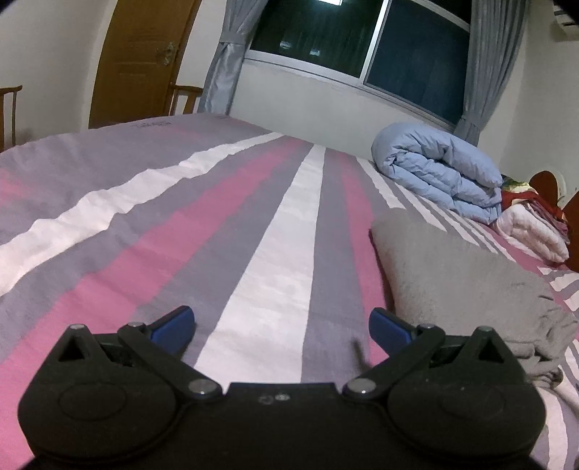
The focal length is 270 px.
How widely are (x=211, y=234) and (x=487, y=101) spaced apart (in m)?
2.09

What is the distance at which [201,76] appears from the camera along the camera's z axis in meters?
1.49

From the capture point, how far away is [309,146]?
3.443 feet

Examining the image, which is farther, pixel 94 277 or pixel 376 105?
pixel 376 105

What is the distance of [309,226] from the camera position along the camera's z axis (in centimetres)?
33.7

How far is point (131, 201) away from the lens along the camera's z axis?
26.8 cm

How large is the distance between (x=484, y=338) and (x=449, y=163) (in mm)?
981

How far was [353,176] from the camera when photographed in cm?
69.4

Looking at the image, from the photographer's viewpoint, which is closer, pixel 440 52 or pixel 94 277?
pixel 94 277

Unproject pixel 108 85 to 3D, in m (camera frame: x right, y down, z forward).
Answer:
(-1.383, -1.291, 1.497)

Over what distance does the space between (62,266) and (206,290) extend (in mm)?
118

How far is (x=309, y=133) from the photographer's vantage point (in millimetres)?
1659

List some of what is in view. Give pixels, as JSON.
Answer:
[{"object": "chair", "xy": [1, 119]}, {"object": "headboard", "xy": [572, 231]}, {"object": "pants", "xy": [467, 289]}]

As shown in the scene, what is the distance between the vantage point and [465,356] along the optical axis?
0.07 metres

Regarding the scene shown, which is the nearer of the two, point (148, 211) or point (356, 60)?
point (148, 211)

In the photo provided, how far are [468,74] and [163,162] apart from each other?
80.90 inches

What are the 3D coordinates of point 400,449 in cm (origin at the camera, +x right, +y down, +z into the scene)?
(2.3, 4.0, 3.8)

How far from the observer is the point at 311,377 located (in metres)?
0.14
